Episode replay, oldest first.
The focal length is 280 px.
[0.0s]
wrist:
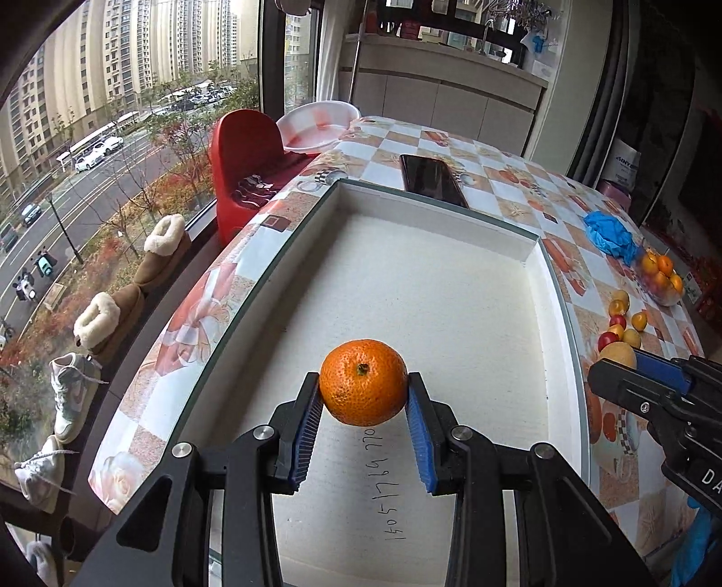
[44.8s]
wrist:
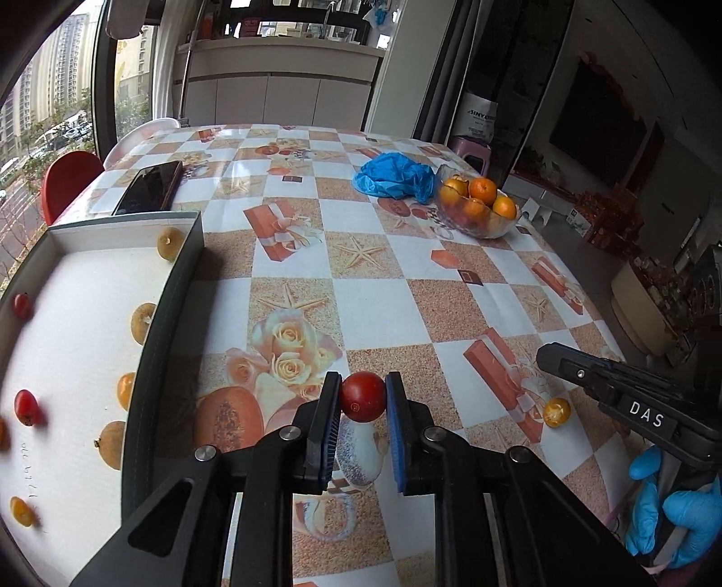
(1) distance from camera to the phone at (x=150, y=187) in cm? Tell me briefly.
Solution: About 25.2 cm.
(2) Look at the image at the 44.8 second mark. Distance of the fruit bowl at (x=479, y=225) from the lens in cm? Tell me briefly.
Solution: 30.3 cm.
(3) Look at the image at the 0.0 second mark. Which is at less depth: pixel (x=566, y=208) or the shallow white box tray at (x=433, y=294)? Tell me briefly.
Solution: the shallow white box tray at (x=433, y=294)
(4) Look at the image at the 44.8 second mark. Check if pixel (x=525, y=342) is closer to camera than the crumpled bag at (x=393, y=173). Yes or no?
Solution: Yes
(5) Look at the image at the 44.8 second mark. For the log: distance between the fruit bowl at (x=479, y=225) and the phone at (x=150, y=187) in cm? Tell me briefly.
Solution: Around 41.5 cm, point to point.
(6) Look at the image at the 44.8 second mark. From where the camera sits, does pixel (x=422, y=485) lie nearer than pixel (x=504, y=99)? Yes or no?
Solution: Yes
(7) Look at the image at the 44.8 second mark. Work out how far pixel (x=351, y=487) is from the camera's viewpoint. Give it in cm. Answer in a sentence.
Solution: I'd estimate 12.4 cm.
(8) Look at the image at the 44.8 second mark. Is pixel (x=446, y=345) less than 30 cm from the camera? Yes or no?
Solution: Yes
